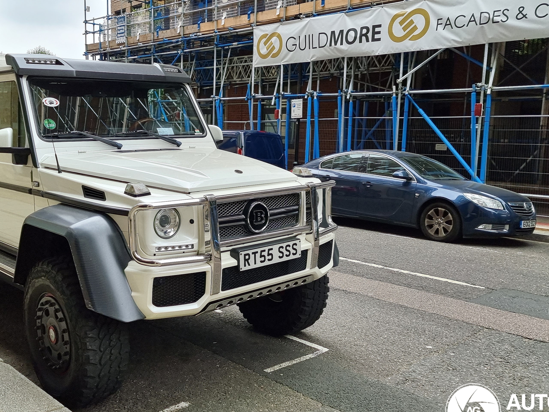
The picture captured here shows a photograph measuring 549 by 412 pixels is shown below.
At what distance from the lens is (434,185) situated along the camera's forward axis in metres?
10.1

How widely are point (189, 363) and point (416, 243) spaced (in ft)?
20.2

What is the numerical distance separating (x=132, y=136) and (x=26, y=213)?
3.36 ft

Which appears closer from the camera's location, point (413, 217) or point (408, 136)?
point (413, 217)

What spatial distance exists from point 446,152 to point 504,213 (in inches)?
197

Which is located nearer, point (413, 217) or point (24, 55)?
point (24, 55)

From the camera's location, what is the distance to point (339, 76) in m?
18.7

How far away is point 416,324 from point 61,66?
379 centimetres

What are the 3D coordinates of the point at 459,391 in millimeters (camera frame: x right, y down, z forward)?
(1237, 1252, 4104)

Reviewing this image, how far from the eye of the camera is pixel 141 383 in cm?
397

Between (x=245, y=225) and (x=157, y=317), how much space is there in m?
0.81

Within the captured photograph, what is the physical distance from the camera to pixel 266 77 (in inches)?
851

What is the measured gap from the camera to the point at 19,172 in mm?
4164

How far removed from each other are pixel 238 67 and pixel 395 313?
57.5ft

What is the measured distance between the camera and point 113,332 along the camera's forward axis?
3.36 meters

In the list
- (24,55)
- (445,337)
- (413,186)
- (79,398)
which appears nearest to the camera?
(79,398)

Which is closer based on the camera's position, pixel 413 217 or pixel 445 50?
pixel 413 217

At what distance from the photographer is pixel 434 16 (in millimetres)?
13769

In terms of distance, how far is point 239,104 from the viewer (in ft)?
80.0

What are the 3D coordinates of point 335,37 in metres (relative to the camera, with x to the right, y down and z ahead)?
(1.60, -4.46, 15.70)

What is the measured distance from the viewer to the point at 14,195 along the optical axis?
14.0 feet

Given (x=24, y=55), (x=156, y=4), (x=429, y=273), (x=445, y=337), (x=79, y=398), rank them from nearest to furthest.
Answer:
(x=79, y=398), (x=24, y=55), (x=445, y=337), (x=429, y=273), (x=156, y=4)

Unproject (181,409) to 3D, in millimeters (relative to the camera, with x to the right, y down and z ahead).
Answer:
(-577, 1268, 3627)
